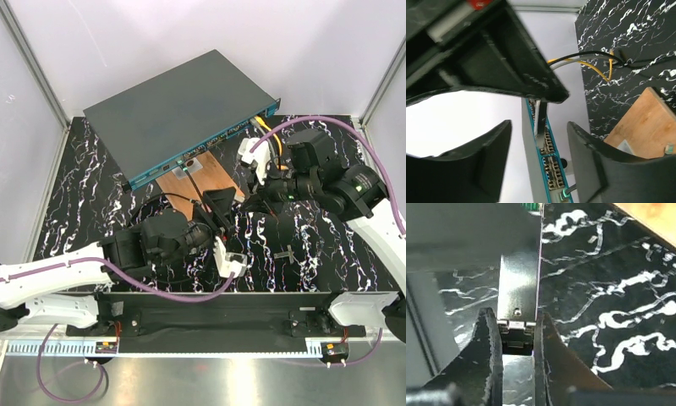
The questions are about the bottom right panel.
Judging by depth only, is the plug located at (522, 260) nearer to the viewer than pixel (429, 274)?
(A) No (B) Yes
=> B
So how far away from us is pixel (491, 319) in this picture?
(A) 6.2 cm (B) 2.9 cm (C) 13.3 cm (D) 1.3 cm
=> C
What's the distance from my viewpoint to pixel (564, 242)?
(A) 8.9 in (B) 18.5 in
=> B
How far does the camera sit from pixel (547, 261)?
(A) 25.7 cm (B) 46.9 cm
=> B
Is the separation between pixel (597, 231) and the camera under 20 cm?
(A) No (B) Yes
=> A
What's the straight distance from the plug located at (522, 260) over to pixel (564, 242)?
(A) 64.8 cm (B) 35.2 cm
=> B
